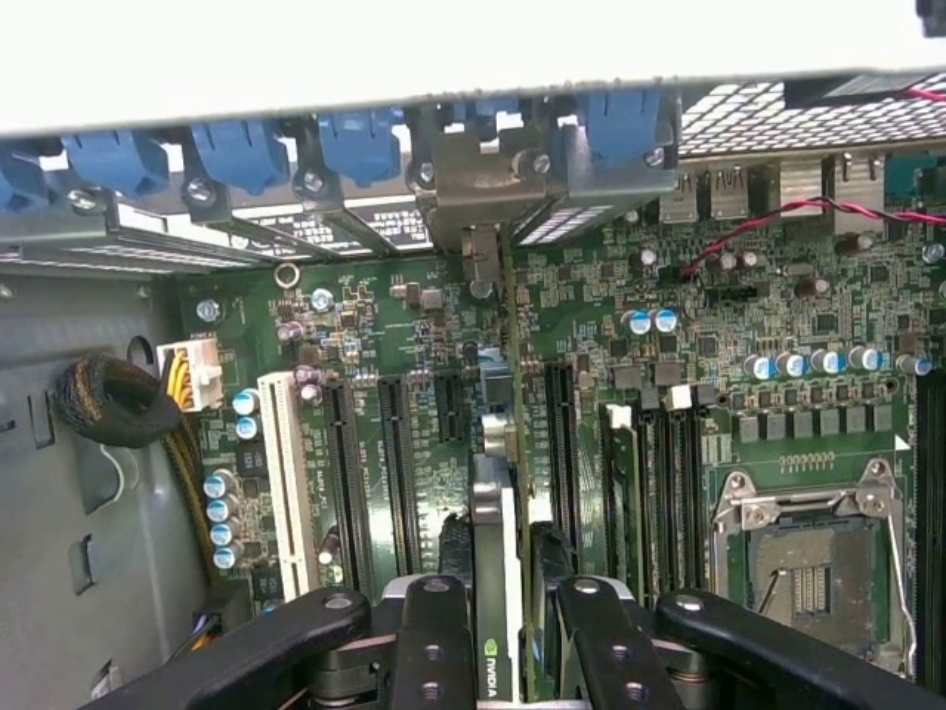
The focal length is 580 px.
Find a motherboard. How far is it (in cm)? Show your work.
Pixel: (711, 428)
Opposite edges: (204, 458), (919, 416)
Apparent size = √((919 − 204)² + (458 − 416)²) = 716 px
Actual size ≈ 27.5 cm
Depth = focal length × actual size / apparent size = 580 × 27.5 / 716 = 22.3 cm
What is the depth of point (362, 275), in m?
0.212
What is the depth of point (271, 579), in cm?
22.1
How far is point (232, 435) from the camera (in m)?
0.216
